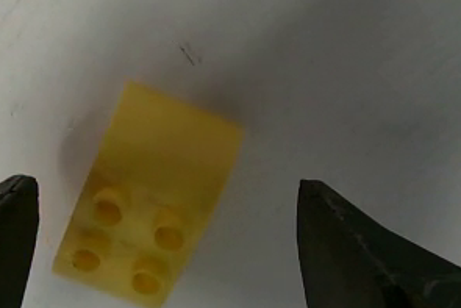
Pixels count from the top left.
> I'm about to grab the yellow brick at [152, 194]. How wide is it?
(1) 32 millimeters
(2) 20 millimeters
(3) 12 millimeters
1
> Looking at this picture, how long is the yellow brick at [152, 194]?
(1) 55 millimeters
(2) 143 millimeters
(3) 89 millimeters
1
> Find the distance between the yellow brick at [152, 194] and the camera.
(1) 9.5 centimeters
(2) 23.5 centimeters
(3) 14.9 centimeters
3
